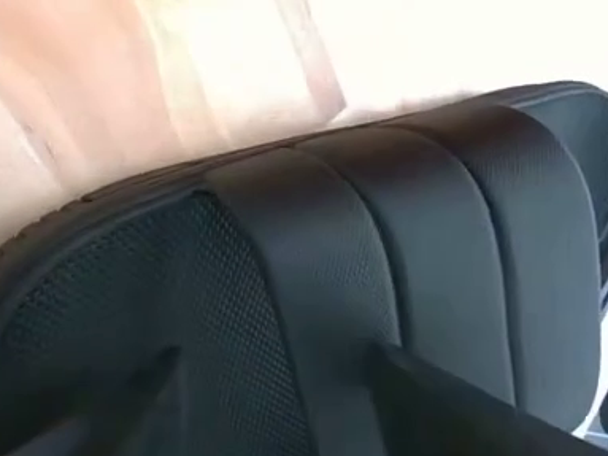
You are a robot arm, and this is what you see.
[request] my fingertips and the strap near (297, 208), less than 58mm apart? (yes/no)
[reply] Yes
